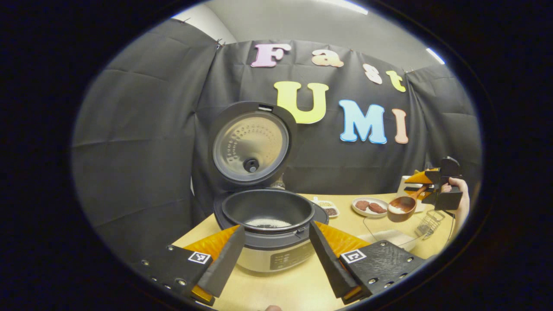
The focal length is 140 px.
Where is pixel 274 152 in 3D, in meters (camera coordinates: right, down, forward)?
(-0.009, -0.022, 0.416)

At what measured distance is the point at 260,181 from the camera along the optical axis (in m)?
0.419

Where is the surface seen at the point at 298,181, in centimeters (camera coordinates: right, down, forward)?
(13.6, 16.0, 84.3)

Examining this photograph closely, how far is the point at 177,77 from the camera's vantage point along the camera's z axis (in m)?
0.537

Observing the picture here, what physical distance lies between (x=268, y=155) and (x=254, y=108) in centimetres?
17.0

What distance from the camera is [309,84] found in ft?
2.596

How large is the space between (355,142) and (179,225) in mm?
1264

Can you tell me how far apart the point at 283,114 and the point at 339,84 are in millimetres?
762

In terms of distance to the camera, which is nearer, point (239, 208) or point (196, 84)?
point (239, 208)

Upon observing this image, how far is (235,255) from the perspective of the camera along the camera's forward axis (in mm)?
92

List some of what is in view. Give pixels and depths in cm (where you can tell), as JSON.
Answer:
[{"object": "bench", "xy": [298, 285]}, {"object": "rice cooker", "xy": [268, 216], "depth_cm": 39.0}, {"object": "wooden spoon", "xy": [402, 207]}]

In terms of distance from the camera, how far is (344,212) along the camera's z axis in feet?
1.790

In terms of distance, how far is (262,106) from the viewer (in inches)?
11.75

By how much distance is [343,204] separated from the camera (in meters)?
0.643

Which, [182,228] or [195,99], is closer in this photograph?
[182,228]

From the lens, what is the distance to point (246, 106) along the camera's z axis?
278mm

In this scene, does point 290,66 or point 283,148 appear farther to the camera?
point 290,66

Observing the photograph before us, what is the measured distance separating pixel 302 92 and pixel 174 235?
4.313ft
